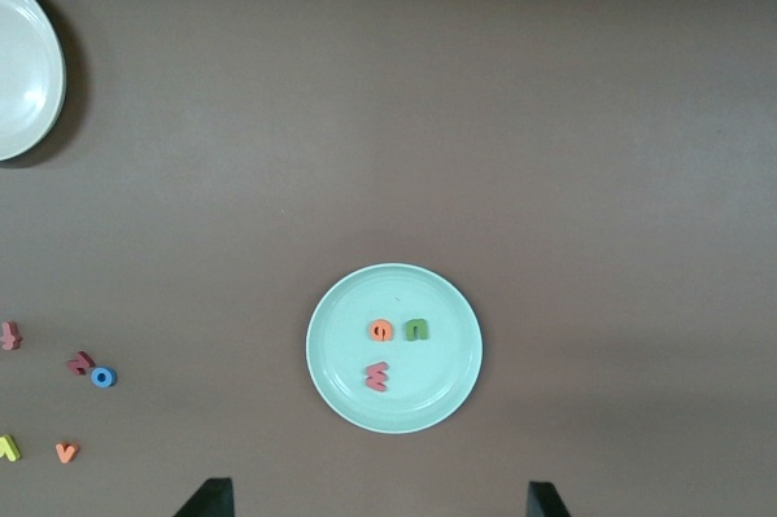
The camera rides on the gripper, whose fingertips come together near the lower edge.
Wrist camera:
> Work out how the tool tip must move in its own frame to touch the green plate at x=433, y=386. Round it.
0.03 m to the right, then 0.08 m down, then 0.42 m forward
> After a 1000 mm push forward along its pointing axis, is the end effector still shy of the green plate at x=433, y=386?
no
